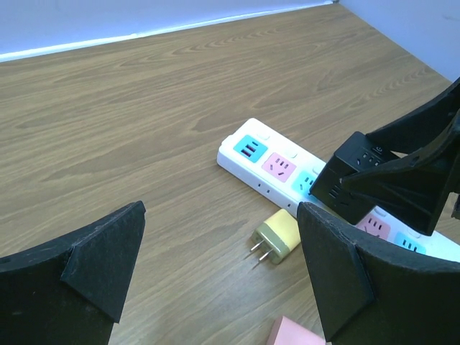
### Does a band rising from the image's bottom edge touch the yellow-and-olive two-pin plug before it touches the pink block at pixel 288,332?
no

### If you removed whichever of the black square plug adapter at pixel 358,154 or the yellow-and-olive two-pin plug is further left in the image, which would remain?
the black square plug adapter

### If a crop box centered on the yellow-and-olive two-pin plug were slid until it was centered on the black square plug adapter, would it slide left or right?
right

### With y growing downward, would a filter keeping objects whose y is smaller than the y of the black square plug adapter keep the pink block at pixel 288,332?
no

